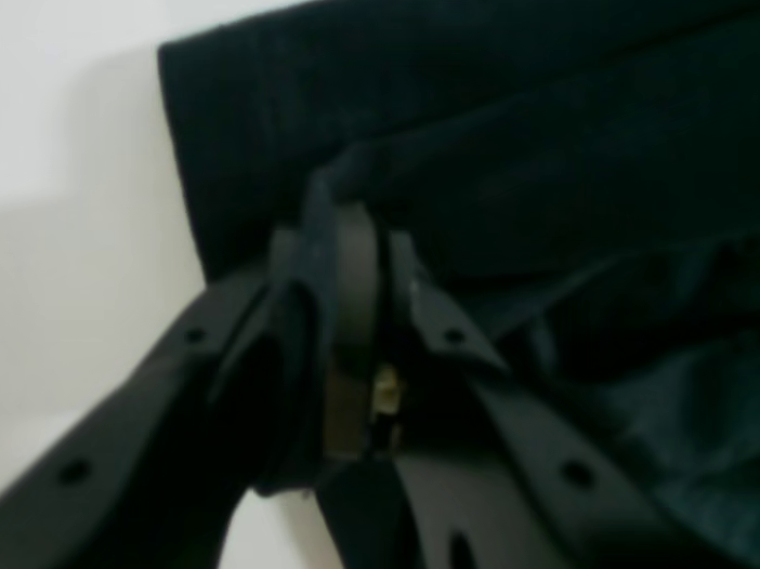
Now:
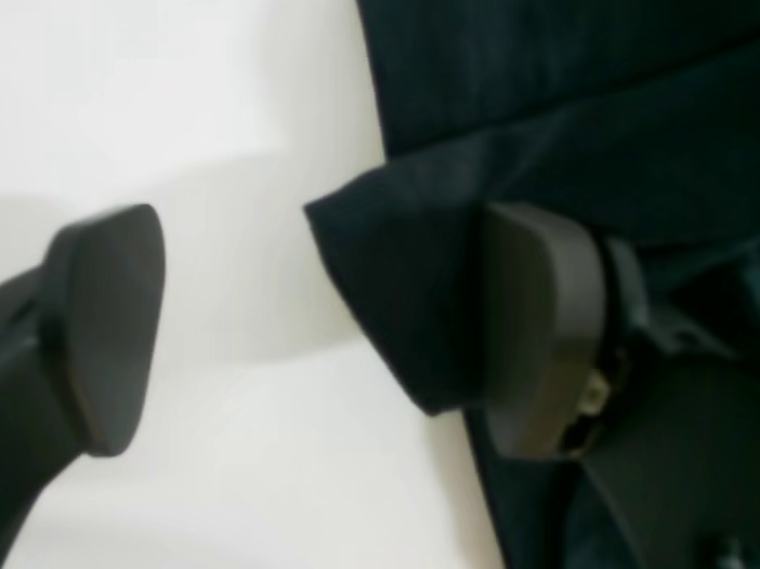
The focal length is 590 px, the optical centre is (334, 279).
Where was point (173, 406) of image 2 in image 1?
hidden
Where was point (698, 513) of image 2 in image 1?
on the gripper
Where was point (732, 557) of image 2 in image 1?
on the gripper
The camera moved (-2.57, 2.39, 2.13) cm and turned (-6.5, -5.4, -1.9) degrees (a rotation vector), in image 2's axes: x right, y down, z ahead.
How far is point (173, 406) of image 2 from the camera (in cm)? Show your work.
Match in image 1: hidden, so can't triangulate
Estimated depth ≈ 17.1 cm
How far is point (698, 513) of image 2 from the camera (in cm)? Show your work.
Match in image 1: it moves with the camera, so can't triangulate
Estimated depth ≈ 6.9 cm
